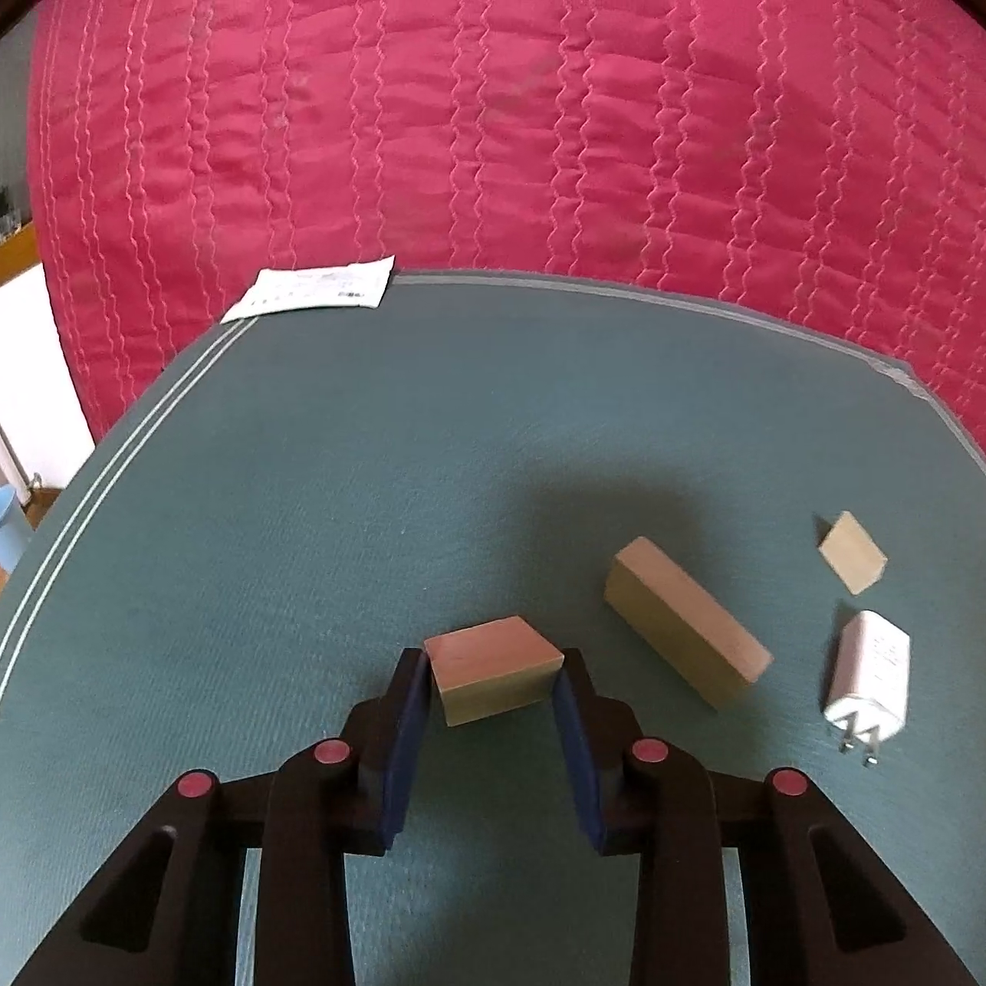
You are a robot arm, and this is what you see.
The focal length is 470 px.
Q1. Suppose the robot spins its wrist half a turn around the camera's viewing axis. Would the small pale wooden block near <490, 668> then appear right or left of the white charger?
A1. right

Q2. If this photo were converted to a disparity image with closer points shown lighter, which would be darker, the white charger or the paper slip?
A2. the paper slip

Q3. Quick one: tapping the white charger to move it nearer the paper slip. right or left side, as seen in the image?
A3. right

Q4. Once the picture is rotated 180 degrees, which would have the smaller top-origin y pixel value, the paper slip or the white charger?
A4. the white charger

